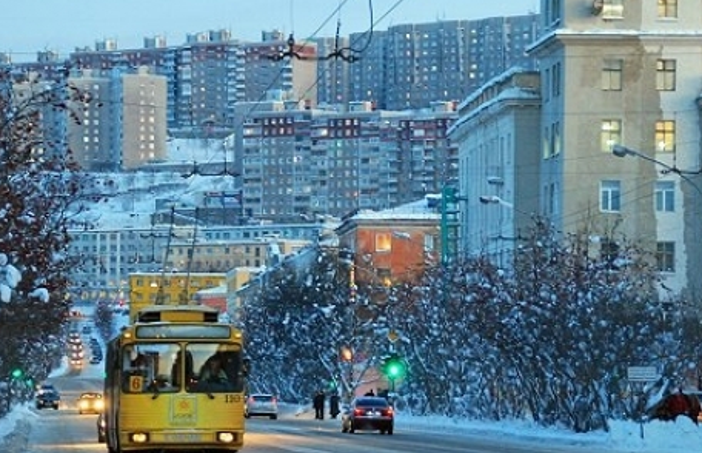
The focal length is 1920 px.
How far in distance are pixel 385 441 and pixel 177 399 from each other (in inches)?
675

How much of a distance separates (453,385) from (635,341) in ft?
81.3

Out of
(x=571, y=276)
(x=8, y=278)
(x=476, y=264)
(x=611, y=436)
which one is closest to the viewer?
(x=8, y=278)

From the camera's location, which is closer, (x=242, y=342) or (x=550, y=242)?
(x=242, y=342)

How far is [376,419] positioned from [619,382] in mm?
10908

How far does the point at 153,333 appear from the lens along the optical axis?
37648mm

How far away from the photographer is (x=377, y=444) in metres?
49.6

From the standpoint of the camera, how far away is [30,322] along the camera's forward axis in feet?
151

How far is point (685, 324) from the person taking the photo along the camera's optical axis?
65.8 m

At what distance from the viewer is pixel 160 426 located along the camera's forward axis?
3659cm

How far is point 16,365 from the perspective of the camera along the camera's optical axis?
206 feet

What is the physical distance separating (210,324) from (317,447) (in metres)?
9.61

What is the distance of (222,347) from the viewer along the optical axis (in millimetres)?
37723

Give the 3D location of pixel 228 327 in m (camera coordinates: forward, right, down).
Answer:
(38.10, -2.42, 2.00)

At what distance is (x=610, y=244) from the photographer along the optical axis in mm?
62719

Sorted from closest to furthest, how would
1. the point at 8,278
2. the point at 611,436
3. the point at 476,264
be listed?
the point at 8,278
the point at 611,436
the point at 476,264

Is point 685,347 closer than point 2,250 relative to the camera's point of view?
No

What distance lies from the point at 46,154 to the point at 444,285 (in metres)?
35.0

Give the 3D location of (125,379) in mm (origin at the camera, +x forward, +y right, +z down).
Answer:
(37205, -4358, 2960)

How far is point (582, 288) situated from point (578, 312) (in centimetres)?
124

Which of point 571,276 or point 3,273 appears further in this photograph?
point 571,276

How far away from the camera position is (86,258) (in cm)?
5192

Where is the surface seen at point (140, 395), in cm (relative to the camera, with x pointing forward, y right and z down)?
(3685, -402, 323)
